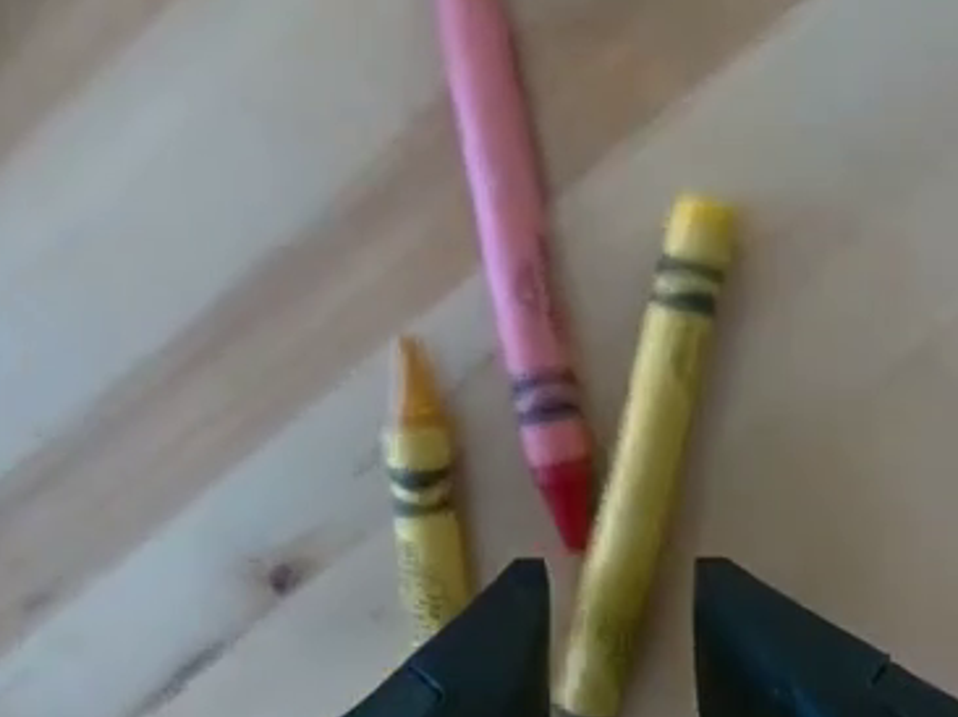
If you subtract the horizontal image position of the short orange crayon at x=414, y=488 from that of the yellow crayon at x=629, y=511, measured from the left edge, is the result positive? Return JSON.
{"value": "yes"}

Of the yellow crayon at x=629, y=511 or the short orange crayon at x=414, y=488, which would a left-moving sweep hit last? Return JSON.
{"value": "the short orange crayon"}

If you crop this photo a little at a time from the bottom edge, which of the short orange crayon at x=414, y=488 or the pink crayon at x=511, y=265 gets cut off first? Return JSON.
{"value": "the short orange crayon"}

